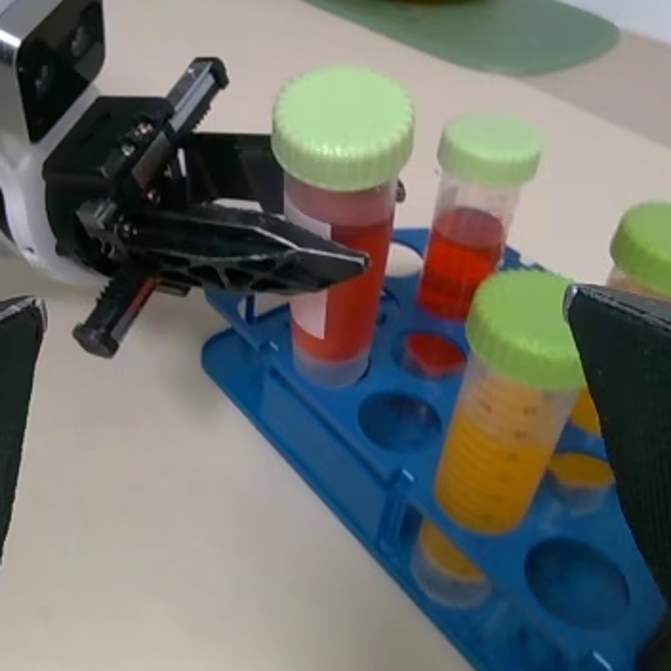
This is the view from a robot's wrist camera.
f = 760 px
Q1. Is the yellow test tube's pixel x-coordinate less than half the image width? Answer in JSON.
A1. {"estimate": "no"}

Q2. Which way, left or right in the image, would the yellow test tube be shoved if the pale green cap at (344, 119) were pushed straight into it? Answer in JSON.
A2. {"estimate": "right"}

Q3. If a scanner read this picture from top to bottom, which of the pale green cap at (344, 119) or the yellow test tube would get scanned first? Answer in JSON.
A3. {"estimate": "the pale green cap"}

